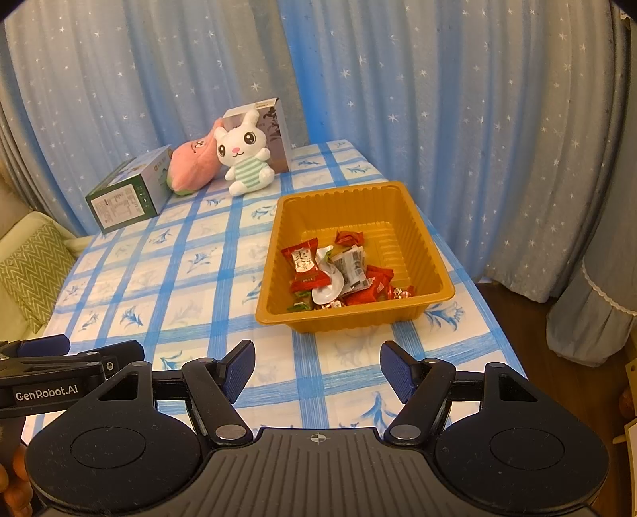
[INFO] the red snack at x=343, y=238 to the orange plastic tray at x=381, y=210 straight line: 0.09 m
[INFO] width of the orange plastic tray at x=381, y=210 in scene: 0.22 m
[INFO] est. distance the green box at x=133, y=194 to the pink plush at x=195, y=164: 0.18 m
